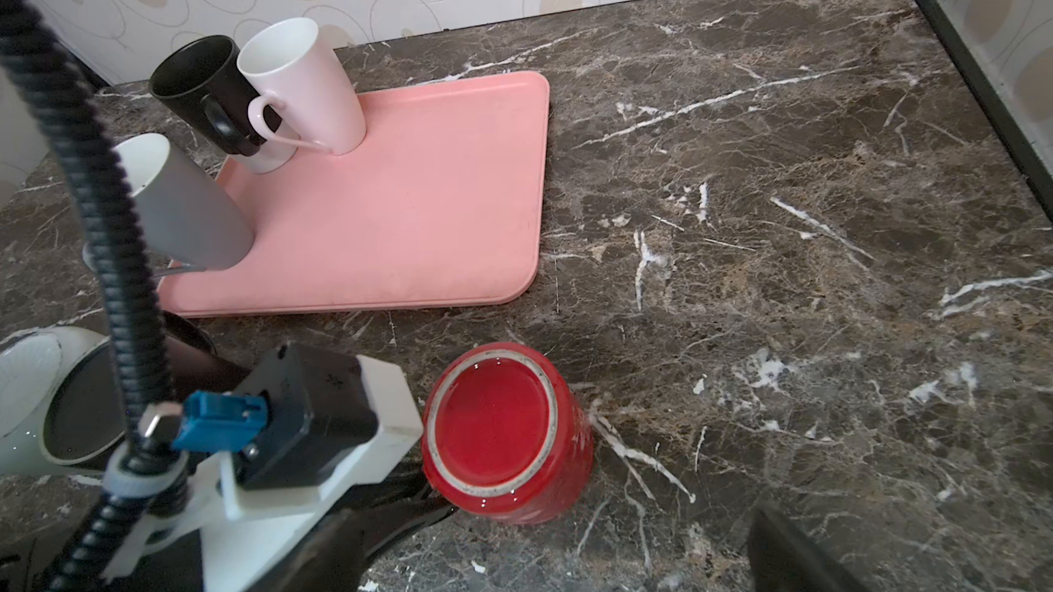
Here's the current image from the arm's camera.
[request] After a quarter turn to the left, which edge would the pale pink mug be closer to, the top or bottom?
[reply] bottom
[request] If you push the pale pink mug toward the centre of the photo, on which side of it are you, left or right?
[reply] left
